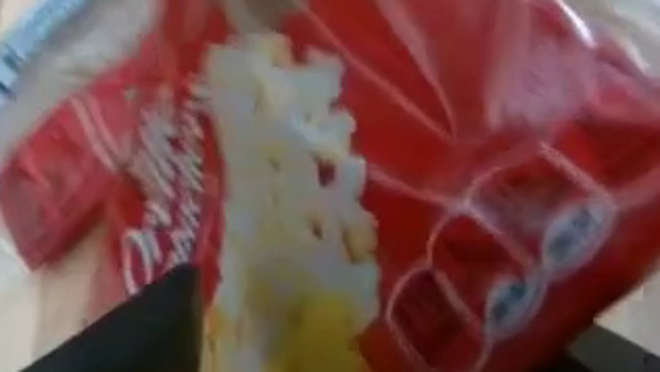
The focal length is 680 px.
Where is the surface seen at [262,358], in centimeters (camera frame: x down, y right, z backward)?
(2.7, -1.1, -10.4)

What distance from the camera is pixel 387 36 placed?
91 millimetres

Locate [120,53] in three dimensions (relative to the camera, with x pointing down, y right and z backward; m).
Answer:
(-0.048, -0.076, -0.237)

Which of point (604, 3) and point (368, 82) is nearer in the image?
point (368, 82)

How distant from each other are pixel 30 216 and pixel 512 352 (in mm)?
196

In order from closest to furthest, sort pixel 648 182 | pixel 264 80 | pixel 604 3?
pixel 648 182 → pixel 264 80 → pixel 604 3

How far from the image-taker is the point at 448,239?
82 mm

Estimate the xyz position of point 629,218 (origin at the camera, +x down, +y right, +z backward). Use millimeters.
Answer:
(3, 29, -69)

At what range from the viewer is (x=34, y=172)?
9.12 inches

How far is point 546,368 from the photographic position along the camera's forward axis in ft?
0.263

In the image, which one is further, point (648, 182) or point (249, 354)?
point (249, 354)

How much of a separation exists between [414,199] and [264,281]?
0.098ft

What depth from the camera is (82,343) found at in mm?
74

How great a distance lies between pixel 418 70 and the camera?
88 mm

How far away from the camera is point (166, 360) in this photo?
0.081 m

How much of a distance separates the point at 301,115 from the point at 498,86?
0.097ft

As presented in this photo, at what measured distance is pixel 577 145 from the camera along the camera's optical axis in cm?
7.2

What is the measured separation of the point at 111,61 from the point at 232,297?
0.157 metres

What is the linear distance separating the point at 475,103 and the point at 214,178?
5.0 cm

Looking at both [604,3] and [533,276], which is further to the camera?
[604,3]

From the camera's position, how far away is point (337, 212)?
94 millimetres

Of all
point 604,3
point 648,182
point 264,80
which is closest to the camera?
point 648,182

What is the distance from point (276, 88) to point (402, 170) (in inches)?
1.02
